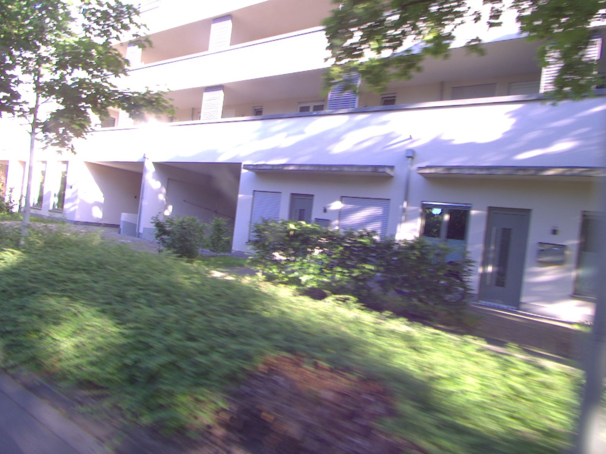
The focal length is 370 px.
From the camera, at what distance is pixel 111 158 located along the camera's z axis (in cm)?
2013

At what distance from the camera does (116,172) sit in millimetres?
23564

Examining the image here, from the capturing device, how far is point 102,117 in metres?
7.71

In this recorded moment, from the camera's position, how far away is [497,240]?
9615mm

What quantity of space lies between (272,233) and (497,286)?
6.00 m

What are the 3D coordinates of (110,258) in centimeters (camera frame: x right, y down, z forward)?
(-275, 44, 545)

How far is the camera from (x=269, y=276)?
32.7ft

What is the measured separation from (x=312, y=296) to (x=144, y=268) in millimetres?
4145

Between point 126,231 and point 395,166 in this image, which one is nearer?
point 395,166

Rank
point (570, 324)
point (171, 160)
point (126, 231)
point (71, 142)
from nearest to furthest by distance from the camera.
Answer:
1. point (570, 324)
2. point (71, 142)
3. point (171, 160)
4. point (126, 231)

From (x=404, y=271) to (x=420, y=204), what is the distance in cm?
413

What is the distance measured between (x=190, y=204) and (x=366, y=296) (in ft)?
47.0

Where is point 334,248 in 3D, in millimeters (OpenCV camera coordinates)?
(674, 446, 7890)

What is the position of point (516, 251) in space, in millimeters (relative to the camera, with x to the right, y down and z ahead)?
(5474, 596, 9354)

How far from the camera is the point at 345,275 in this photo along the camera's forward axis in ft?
25.7

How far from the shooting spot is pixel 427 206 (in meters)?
10.7

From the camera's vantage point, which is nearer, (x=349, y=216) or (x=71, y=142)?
(x=71, y=142)

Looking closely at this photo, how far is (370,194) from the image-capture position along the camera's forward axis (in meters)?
11.6

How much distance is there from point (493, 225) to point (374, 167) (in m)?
3.82

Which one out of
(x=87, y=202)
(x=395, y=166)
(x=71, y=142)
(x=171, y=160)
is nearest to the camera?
(x=71, y=142)

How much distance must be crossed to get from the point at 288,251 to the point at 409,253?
9.38ft

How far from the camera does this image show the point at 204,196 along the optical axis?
2115 centimetres

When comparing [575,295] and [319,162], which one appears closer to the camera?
[575,295]
